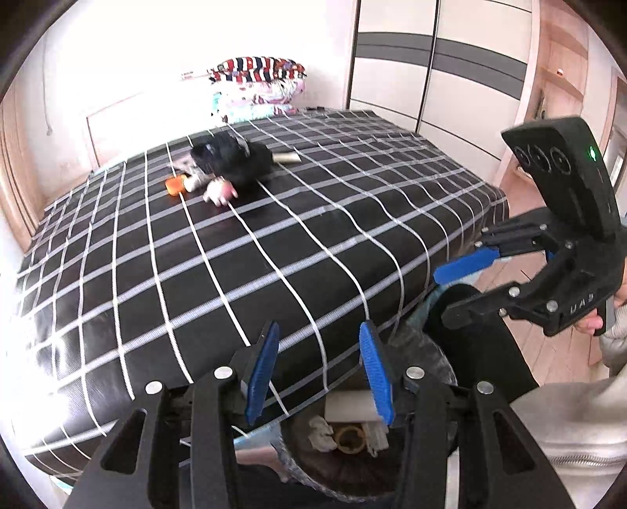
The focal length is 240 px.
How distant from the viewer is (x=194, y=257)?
7.33 inches

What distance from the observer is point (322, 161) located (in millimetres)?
323

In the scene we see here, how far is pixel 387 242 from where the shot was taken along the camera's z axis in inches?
8.65

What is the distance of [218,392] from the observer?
64 mm

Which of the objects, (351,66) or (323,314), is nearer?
(323,314)

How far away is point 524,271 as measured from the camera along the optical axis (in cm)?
124.7

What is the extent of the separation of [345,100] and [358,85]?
21.9 cm

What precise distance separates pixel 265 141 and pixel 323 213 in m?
0.236

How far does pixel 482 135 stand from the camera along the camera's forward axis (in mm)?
1174

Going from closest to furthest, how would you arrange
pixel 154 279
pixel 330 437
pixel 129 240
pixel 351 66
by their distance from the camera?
1. pixel 154 279
2. pixel 129 240
3. pixel 330 437
4. pixel 351 66

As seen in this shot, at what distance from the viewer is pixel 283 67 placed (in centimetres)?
117.1

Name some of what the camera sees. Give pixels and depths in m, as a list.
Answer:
- pinkish-white wad [220,192]: 0.229 m
- orange cap [174,185]: 0.243 m
- cardboard tube [285,157]: 0.322 m

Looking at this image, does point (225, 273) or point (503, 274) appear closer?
point (225, 273)

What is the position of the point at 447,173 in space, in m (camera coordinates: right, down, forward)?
(0.224, -0.167, 0.356)

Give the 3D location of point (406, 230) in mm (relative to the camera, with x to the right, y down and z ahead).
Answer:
(90, -39, 236)

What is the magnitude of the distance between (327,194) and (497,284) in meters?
1.385

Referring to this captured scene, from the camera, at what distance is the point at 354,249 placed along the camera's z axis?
0.209 meters

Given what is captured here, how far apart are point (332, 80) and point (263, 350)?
8.008 ft
